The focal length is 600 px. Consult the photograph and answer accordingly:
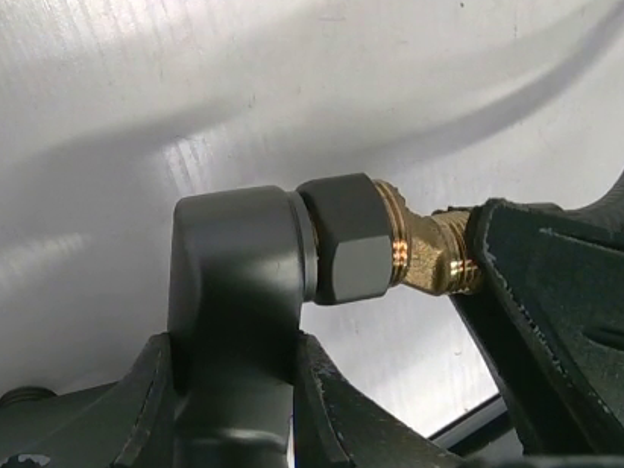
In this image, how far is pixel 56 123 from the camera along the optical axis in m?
0.151

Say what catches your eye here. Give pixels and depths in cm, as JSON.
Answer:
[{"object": "brass elbow", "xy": [425, 246], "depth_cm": 13.7}, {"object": "dark grey forked fitting", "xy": [237, 262], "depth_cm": 12.1}]

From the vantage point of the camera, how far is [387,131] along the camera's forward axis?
0.703ft

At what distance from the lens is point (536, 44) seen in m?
0.235

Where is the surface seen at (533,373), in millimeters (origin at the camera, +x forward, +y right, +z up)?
(143, 51, -33)

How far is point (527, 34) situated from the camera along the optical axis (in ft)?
0.756

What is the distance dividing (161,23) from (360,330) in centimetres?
15.0

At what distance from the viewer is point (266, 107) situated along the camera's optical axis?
7.24 inches

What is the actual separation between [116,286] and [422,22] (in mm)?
131

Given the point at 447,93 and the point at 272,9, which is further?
the point at 447,93

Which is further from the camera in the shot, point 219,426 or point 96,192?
point 96,192

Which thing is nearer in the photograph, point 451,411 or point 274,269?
point 274,269

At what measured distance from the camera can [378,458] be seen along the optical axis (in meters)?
0.075

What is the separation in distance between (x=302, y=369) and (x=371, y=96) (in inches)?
4.52

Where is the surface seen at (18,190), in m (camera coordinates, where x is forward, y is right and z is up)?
(0.153, -0.079, 0.012)

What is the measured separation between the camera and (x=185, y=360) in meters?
0.128

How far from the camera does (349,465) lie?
0.231 ft

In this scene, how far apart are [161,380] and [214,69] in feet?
0.320
